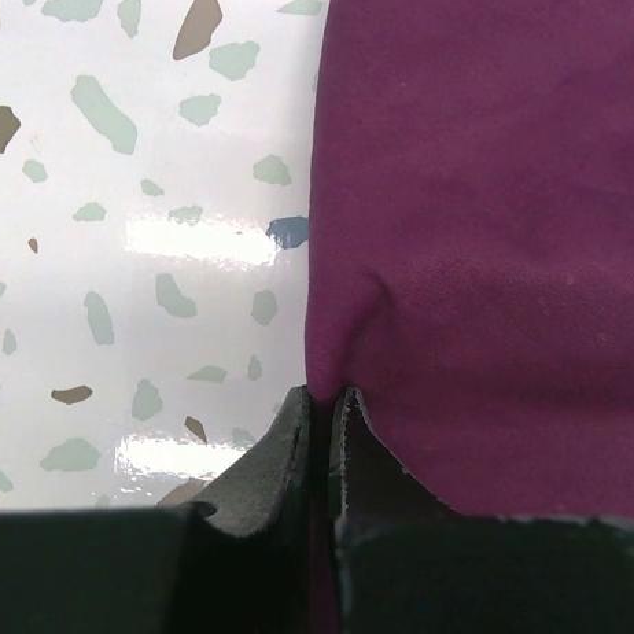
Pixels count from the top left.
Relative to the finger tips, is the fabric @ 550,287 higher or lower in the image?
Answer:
Higher.
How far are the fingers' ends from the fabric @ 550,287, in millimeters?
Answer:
77 mm.
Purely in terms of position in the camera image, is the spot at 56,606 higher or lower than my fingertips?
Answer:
Lower.
